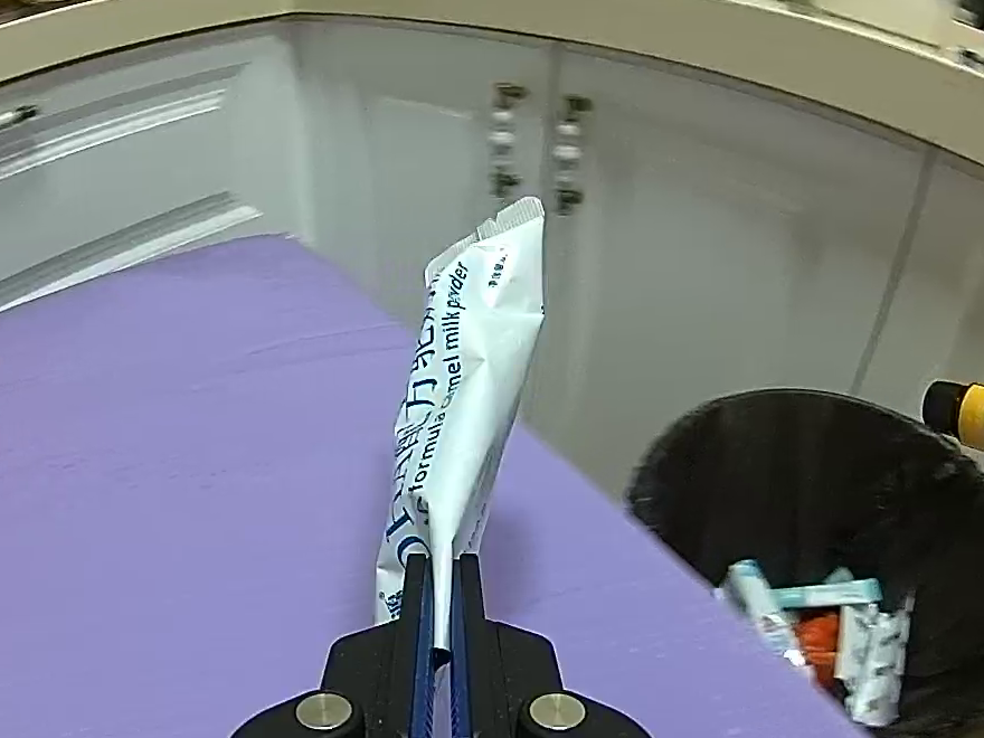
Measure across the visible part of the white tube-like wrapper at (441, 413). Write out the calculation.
Physical span ≈ 2.4 cm
Opposite edges: (401, 405), (512, 427)
Apparent span = √((512 − 401)² + (427 − 405)²) = 113 px
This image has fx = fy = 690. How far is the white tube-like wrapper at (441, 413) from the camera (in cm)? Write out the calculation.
Depth = focal length × physical span ÷ apparent span = 690 × 2.4 ÷ 113 = 14.7 cm
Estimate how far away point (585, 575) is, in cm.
23.5
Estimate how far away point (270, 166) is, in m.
0.870
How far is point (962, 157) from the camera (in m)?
0.360
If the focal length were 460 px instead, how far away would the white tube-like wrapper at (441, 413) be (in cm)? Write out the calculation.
Depth = focal length × physical span ÷ apparent span = 460 × 2.4 ÷ 113 = 9.8 cm
